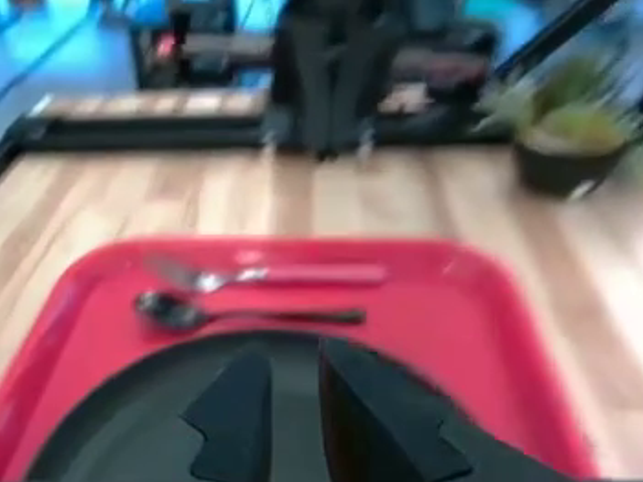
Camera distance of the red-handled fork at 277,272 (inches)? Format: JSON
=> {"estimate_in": 18.8}
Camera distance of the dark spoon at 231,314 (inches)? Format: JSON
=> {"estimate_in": 17.6}
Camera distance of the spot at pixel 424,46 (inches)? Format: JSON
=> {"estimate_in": 13.4}
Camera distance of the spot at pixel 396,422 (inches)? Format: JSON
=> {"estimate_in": 2.9}
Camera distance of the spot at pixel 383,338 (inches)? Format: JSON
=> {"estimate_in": 17.0}
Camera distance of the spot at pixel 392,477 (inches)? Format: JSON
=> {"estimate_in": 2.7}
